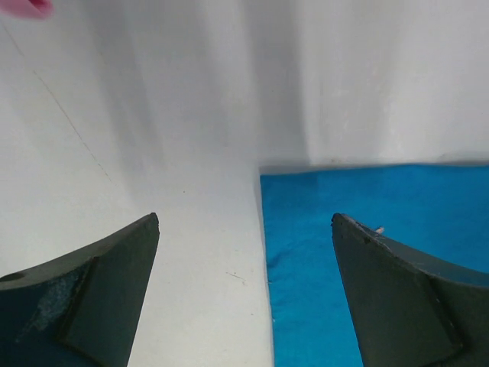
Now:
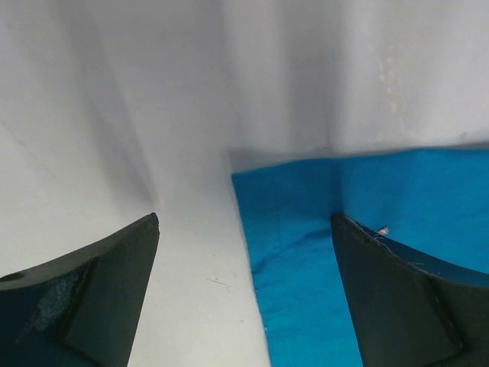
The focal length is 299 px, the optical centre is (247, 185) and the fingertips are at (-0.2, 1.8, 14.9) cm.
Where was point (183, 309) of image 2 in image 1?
[200, 302]
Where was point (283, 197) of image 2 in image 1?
[299, 200]
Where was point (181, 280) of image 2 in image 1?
[202, 273]
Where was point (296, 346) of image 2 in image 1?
[299, 339]
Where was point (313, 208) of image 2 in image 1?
[323, 210]
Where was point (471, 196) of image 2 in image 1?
[449, 204]
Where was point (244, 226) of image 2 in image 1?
[265, 224]
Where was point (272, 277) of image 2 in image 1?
[284, 271]
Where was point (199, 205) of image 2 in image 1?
[228, 205]
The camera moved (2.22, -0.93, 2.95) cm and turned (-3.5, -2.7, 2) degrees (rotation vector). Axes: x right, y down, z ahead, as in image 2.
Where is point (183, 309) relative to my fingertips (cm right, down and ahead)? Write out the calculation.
Same point in image 1: (200, 302)
Lens distortion: small
Corrected for the turn = (200, 302) rotated by (3.5, 2.7, -2) degrees = (219, 282)
Parallax in x = 219 − 183 = 36 px
Pixels from centre = 219 − 247 = -28 px
Depth = (focal length × move right − pixels from centre × move ahead) ÷ parallax = (299 × 2.22 − (-28) × 2.95) ÷ 36 = (663.78 − (-82.6)) ÷ 36 = 746.38 ÷ 36 = 20.7 cm
Right of the camera = (x − centre x) × depth ÷ focal length = (183 − 247) × 20.7 ÷ 299 = -4.4 cm
Down from the camera = (y − centre y) × depth ÷ focal length = (309 − 185) × 20.7 ÷ 299 = 8.6 cm
From the fingertips = (right, down, depth) − fingertips = (-4.4, 8.6, 20.7) − (-0.2, 1.8, 14.9) = (-4.2, 6.8, 5.8) cm
Would closing now pinch that exact spot? no
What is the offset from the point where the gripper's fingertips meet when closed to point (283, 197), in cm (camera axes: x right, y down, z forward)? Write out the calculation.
Same point in image 1: (299, 200)
Lens distortion: small
Corrected for the turn = (299, 200) rotated by (3.5, 2.7, -2) degrees = (314, 180)
Parallax in x = 314 − 283 = 31 px
Pixels from centre = 314 − 247 = 67 px
Depth = (focal length × move right − pixels from centre × move ahead) ÷ parallax = (299 × 2.22 − 67 × 2.95) ÷ 31 = (663.78 − 197.65) ÷ 31 = 466.13 ÷ 31 = 15.0 cm
Right of the camera = (x − centre x) × depth ÷ focal length = (283 − 247) × 15.0 ÷ 299 = 1.8 cm
Down from the camera = (y − centre y) × depth ÷ focal length = (197 − 185) × 15.0 ÷ 299 = 0.6 cm
From the fingertips = (right, down, depth) − fingertips = (1.8, 0.6, 15.0) − (-0.2, 1.8, 14.9) = (2.0, -1.2, 0.1) cm
Would closing now pinch that exact spot? maybe
